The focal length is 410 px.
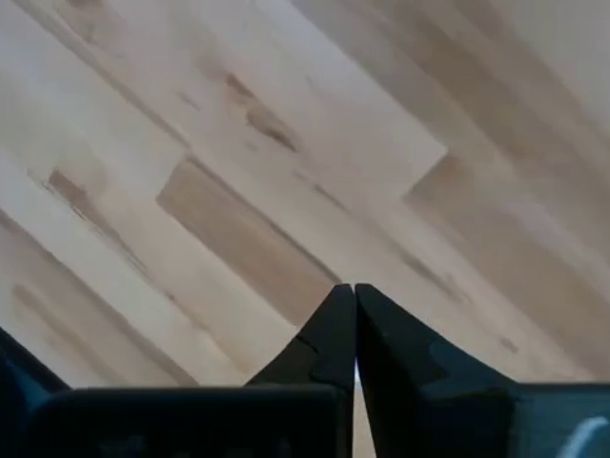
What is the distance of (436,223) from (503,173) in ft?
0.127

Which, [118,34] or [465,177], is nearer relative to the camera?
[465,177]

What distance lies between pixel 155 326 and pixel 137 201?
0.285 ft

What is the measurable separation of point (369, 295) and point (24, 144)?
259mm

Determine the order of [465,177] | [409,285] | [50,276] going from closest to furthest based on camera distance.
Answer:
[465,177] < [409,285] < [50,276]

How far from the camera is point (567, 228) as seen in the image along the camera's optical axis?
187mm

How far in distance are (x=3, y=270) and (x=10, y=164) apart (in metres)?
0.084

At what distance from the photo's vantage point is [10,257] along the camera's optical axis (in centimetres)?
29.6

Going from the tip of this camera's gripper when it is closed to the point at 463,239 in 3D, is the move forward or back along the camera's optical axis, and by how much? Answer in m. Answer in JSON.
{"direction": "forward", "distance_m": 0.094}

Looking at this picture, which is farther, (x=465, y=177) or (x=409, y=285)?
(x=409, y=285)

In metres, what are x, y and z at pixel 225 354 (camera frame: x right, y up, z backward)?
(-0.052, -0.082, -0.270)

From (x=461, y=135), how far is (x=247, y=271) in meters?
0.139

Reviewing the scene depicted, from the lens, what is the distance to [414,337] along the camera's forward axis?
73 millimetres

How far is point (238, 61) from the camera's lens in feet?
0.673

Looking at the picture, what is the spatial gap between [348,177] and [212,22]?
0.101 m

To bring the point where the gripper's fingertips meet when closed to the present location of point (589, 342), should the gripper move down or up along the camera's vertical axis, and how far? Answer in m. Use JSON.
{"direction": "down", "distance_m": 0.039}

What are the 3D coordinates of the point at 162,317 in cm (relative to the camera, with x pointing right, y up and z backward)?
(-9.4, -5.9, -27.5)

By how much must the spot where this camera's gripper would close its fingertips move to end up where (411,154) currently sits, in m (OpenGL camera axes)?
(0.037, 0.054, -0.087)

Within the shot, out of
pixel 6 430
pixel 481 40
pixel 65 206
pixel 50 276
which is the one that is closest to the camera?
pixel 481 40

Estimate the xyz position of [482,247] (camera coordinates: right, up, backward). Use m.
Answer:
(0.088, -0.009, -0.201)

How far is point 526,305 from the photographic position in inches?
8.03

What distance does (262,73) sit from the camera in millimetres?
203

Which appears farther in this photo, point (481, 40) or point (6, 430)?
point (6, 430)

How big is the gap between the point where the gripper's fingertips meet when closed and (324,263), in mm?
120

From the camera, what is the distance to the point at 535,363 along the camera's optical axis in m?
0.213

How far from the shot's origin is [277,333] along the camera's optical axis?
0.830 ft

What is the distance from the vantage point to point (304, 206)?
0.220 m
